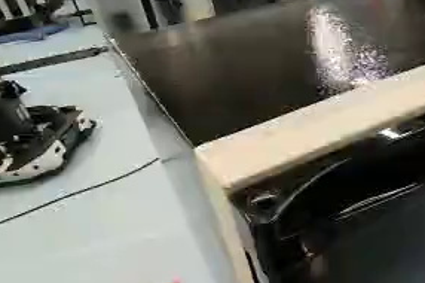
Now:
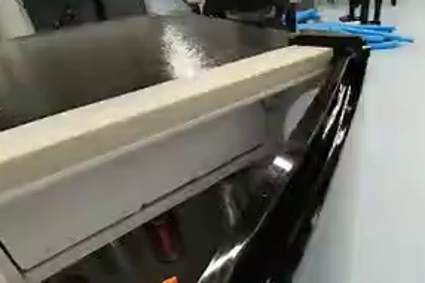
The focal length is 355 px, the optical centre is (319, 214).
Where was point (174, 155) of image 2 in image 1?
hidden
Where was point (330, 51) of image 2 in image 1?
out of view
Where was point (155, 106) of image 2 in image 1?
out of view
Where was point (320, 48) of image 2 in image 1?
out of view
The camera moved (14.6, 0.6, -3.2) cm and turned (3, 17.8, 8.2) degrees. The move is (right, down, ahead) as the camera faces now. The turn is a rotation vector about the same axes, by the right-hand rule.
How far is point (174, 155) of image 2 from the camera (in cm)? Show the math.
Match in image 1: hidden, so can't triangulate
Estimated depth ≈ 42.0 cm
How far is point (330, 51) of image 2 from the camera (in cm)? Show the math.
Match in image 1: out of view, so can't triangulate
Estimated depth ≈ 44.4 cm
